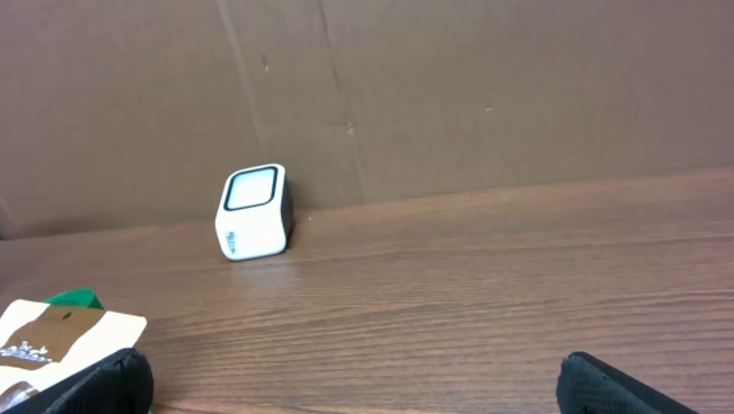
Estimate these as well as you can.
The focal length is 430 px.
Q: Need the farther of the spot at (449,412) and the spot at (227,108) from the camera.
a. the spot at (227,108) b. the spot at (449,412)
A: a.
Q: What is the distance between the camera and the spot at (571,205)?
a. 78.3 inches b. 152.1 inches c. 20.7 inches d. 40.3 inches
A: c.
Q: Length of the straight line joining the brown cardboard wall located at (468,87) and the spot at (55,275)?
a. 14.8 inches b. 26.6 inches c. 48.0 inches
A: b.
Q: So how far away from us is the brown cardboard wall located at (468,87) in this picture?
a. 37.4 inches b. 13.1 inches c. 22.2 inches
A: c.
